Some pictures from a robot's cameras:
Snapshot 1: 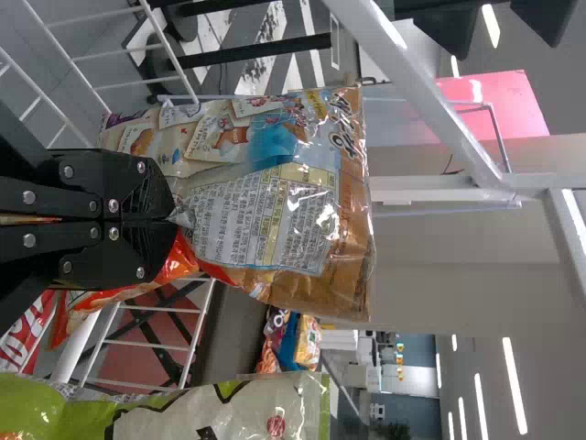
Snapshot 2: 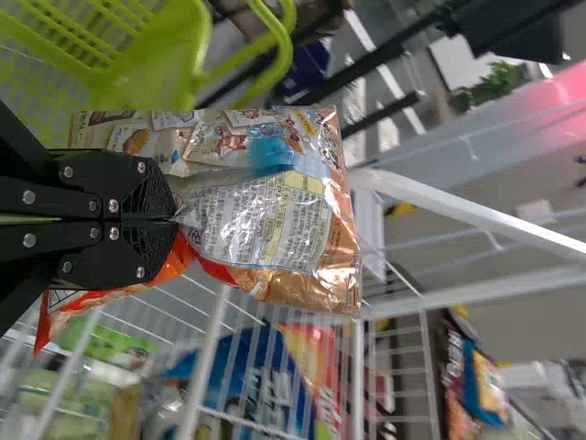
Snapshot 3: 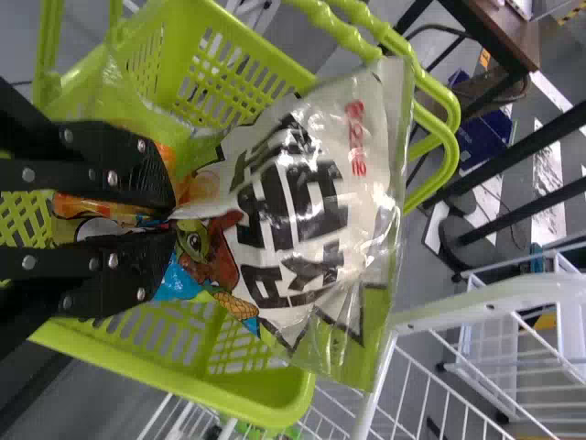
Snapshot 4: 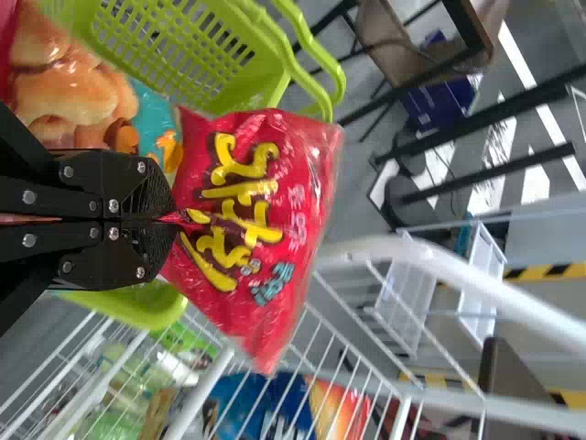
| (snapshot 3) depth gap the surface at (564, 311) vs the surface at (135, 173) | 1.236 metres |
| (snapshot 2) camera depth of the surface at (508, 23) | 1.399 metres |
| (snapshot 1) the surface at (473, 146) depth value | 0.240 metres |
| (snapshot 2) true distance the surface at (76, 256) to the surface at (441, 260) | 1.729 metres |
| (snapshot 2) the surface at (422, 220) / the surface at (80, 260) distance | 1.947 metres |
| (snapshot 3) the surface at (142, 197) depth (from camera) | 0.148 metres |
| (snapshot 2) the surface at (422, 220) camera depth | 1.918 metres |
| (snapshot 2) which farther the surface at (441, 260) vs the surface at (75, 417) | the surface at (441, 260) |
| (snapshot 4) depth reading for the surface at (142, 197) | 0.149 metres |
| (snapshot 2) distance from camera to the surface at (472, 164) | 1.882 metres |
